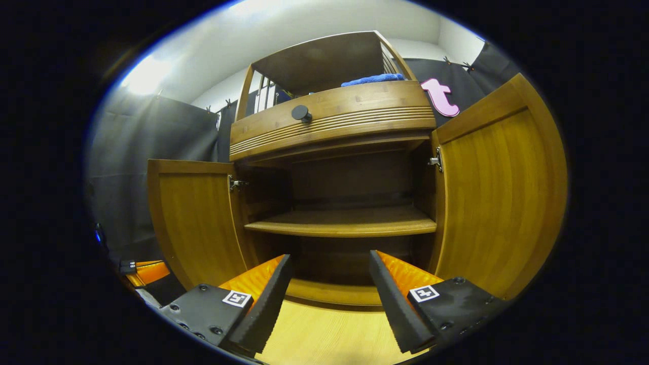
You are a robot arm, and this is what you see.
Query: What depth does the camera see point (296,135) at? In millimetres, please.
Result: 379 mm
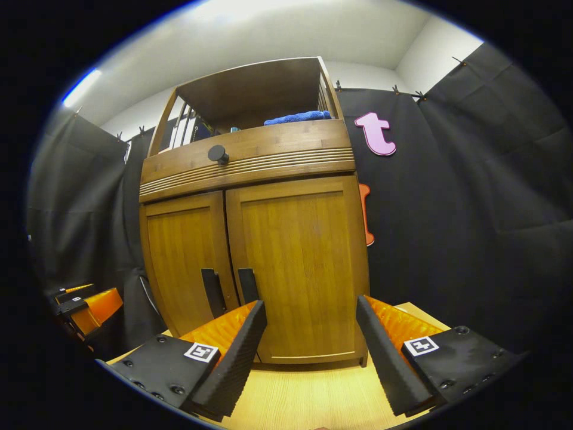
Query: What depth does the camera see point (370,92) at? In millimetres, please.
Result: 882 mm
